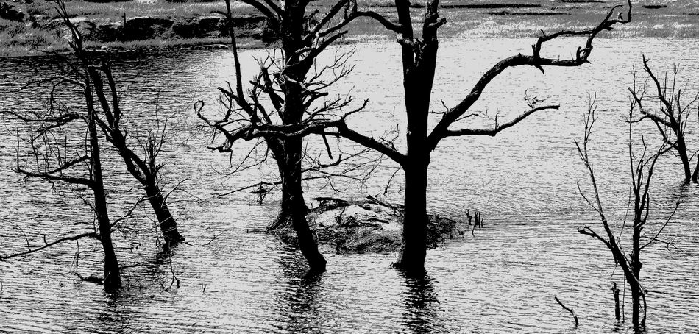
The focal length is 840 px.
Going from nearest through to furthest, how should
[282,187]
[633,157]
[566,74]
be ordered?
[282,187] → [633,157] → [566,74]

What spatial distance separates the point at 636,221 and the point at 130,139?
38.8 meters

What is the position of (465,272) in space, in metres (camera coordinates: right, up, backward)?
(3.96, -3.60, -28.51)

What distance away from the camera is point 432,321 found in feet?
80.4

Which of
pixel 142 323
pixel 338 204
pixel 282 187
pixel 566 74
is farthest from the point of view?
pixel 566 74

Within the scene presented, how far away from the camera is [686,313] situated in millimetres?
24030

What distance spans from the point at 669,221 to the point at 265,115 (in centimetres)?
1718

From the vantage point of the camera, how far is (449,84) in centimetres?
7341

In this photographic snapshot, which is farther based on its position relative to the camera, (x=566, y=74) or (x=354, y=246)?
(x=566, y=74)

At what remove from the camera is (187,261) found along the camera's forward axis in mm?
31038

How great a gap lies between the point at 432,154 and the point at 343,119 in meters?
24.5

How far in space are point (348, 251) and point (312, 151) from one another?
18679 mm

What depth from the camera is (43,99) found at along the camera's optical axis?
71499mm

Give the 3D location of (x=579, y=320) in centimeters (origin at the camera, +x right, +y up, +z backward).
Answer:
(655, -437, -2379)

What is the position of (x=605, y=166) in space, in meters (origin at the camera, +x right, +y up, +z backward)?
(13.41, 0.02, -43.79)

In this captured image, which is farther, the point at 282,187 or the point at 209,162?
the point at 209,162

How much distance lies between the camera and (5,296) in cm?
2742

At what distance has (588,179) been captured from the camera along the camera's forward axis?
41.1 metres

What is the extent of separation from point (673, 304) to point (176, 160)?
31.0 meters

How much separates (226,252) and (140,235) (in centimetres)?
446

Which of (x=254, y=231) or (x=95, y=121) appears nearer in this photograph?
(x=95, y=121)

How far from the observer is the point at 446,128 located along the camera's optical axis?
83.6 feet

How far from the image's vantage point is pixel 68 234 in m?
34.4
